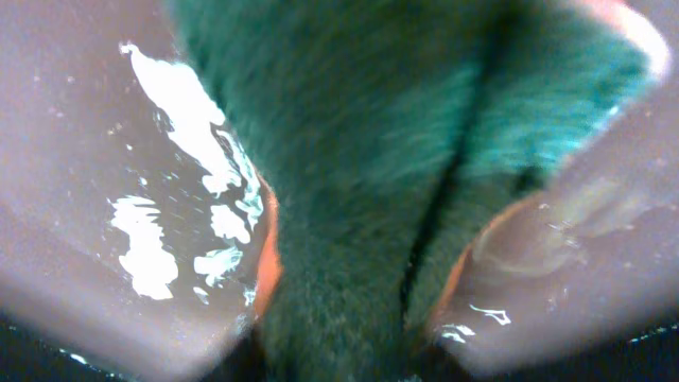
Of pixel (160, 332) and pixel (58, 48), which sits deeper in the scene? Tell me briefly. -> Looks like pixel (160, 332).
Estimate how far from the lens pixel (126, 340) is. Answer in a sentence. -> That's 12.2 cm.
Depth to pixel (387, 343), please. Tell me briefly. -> Looks like 6.8 cm.
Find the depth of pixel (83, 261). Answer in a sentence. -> It's roughly 9.8 cm from the lens.
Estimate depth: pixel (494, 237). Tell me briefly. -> About 8.0 cm from the camera.
